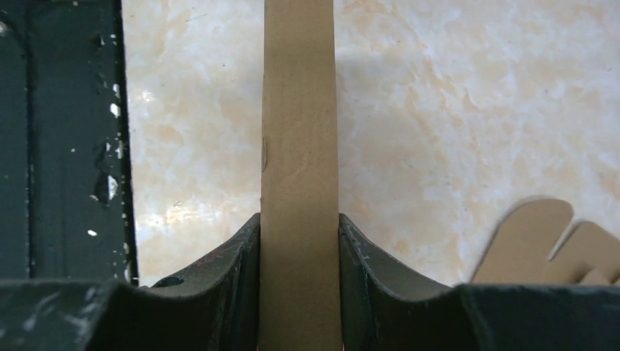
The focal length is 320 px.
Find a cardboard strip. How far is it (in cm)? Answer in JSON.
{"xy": [300, 287], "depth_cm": 11.2}
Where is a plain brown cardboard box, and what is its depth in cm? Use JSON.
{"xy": [515, 263], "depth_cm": 28.0}
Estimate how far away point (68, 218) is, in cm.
22.7
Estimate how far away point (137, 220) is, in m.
0.237
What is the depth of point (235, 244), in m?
0.104
